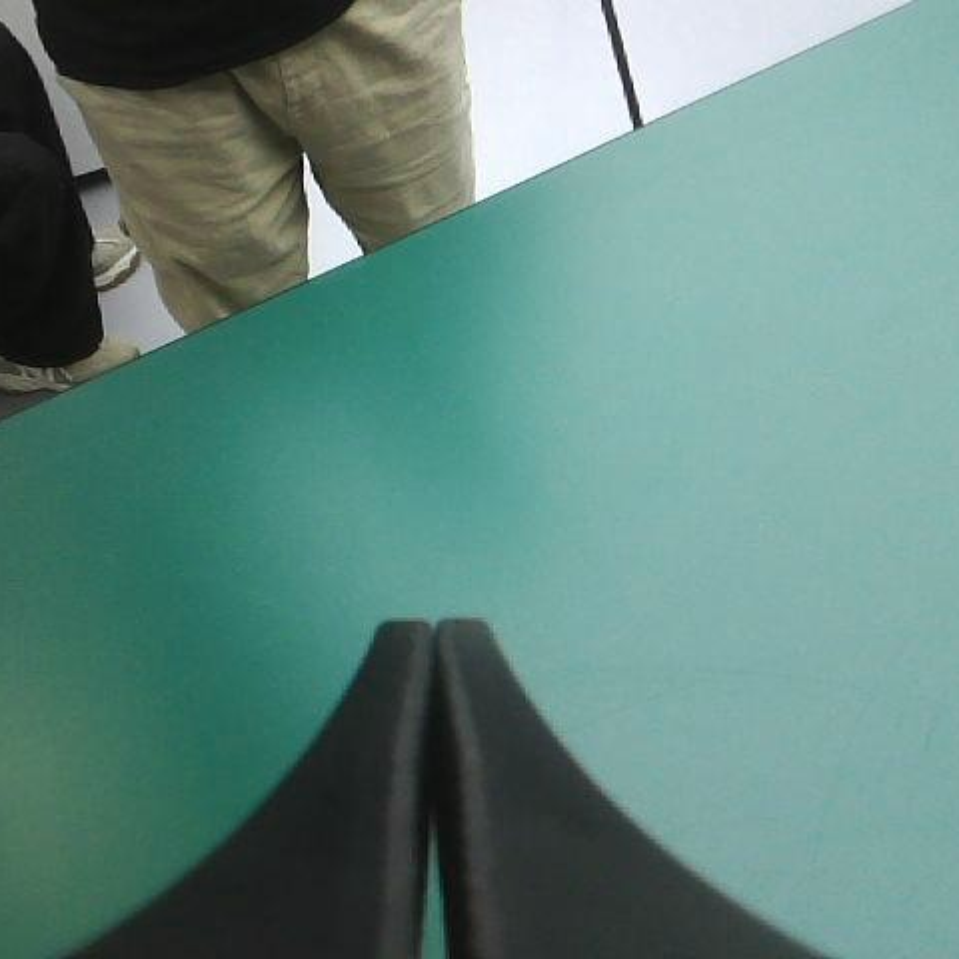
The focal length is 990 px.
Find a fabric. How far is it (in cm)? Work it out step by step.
Pixel: (370, 98)
Edge pixels: (122, 206), (467, 113)
Size in pixels = √((467 − 122)² + (206 − 113)²) = 357 px
True size ≈ 35.7 cm
Distance from the camera = focal length × true size / size in pixels = 990 × 35.7 / 357 = 99.0 cm
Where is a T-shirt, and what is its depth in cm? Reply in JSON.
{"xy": [134, 44], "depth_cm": 81.0}
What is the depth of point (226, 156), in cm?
93.8
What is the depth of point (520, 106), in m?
1.912
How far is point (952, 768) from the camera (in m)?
0.454
